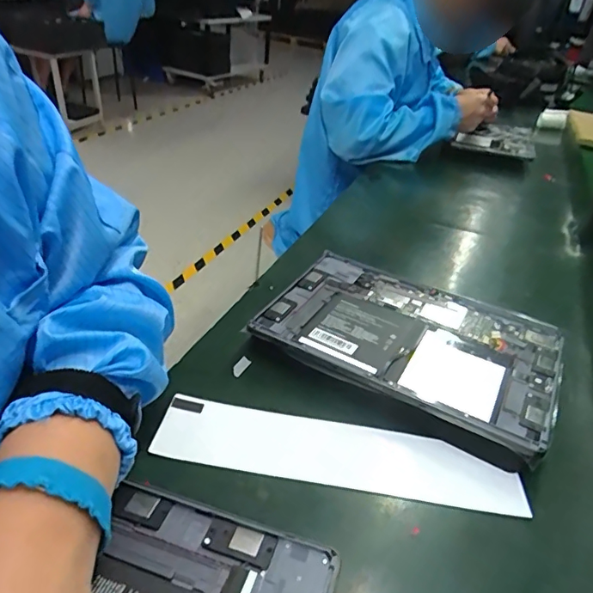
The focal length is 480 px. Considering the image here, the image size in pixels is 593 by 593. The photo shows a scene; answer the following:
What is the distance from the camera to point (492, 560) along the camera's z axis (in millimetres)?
299

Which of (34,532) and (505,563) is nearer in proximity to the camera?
(34,532)

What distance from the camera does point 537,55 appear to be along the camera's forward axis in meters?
1.668

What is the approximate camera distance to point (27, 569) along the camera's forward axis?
19.1cm

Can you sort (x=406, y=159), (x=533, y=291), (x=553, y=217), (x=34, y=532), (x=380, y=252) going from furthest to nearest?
1. (x=406, y=159)
2. (x=553, y=217)
3. (x=380, y=252)
4. (x=533, y=291)
5. (x=34, y=532)

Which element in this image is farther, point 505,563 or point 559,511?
point 559,511

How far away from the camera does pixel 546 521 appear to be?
12.83 inches

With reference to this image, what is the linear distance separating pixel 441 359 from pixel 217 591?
0.283 meters

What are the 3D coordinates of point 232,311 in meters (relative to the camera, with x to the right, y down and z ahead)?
(-0.068, 0.016, 0.511)

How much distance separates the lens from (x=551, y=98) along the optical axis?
4.785 ft

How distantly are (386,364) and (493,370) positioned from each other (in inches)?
3.97

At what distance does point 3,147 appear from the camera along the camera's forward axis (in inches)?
9.02

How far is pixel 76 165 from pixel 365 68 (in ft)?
2.391

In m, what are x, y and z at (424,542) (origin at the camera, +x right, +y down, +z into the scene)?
(0.081, 0.157, 0.306)

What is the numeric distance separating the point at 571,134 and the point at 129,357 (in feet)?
4.118

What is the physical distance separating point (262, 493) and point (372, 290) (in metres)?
0.249

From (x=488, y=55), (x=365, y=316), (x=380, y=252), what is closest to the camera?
(x=365, y=316)

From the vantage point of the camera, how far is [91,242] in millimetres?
315

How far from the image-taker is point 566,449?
1.267ft

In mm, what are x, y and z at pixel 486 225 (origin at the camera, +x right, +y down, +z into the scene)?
(309, -116, 785)

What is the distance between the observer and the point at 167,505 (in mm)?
292

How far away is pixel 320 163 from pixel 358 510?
82.5 cm

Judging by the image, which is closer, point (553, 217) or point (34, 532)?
point (34, 532)
